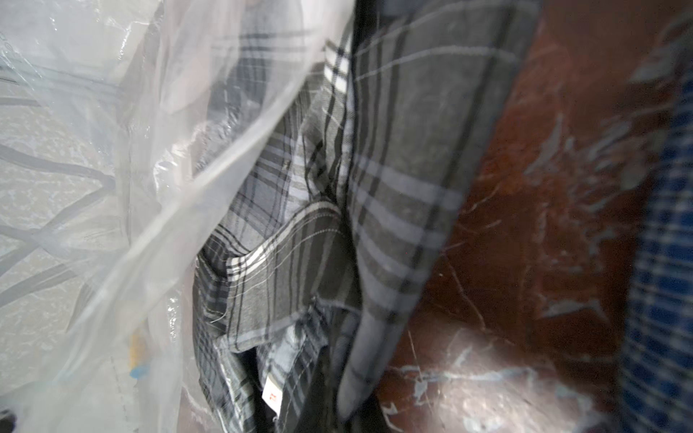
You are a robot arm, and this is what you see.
[request] which is deeper point (516, 149) or point (422, 322)
[reply] point (422, 322)
[request] Can you measure point (242, 414) to point (422, 322) (mm)? Leave out the unit.
[reply] 148
[request] From point (481, 394), how far is point (516, 149) (mm)? Leave out the unit.
[reply] 91
[request] Range to point (477, 274) (mm)? Leave out the unit.
[reply] 98
